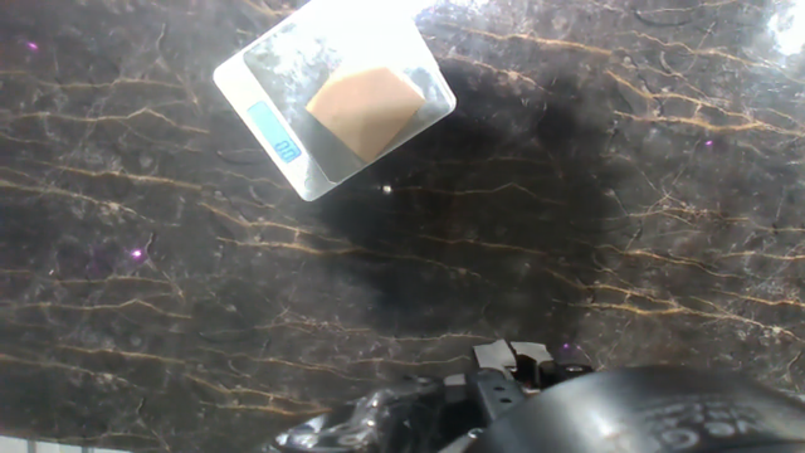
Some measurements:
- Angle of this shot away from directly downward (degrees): 20 deg
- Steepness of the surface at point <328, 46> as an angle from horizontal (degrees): 10 deg
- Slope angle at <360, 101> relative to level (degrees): 6 deg
